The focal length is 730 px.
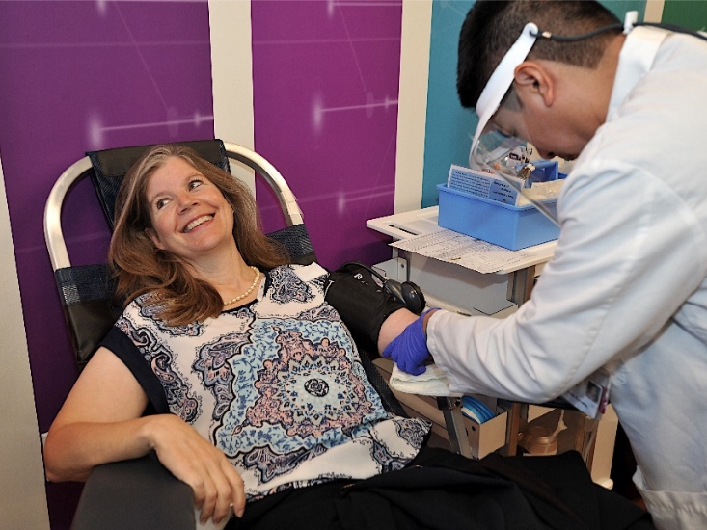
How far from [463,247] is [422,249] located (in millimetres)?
127

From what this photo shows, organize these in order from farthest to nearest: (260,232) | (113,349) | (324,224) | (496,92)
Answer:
(324,224) > (260,232) > (113,349) > (496,92)

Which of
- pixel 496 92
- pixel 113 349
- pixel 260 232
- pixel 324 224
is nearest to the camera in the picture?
pixel 496 92

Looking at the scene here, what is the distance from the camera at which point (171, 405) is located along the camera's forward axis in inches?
62.6

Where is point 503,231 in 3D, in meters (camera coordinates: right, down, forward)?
(0.44, -0.10, 2.13)

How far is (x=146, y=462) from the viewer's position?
1276mm

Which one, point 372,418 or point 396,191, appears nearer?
point 372,418

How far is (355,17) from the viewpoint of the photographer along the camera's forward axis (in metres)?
2.29

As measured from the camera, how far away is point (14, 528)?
2.03 metres

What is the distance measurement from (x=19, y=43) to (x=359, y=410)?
3.89 feet

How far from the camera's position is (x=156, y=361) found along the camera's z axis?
61.9 inches

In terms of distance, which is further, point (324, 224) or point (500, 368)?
point (324, 224)

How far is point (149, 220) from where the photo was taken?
1775mm

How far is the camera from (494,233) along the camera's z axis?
7.11ft

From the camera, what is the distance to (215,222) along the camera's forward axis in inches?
68.4

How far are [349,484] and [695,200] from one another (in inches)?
33.4

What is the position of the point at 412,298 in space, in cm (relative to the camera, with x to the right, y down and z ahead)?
(15, 8, 179)

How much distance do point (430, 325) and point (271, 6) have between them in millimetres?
1141

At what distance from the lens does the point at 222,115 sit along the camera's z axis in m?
2.11

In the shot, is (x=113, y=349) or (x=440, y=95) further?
(x=440, y=95)

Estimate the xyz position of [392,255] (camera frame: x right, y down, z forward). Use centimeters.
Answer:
(14, -3, 268)

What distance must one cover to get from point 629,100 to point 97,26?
4.36ft

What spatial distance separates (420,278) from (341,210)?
36cm
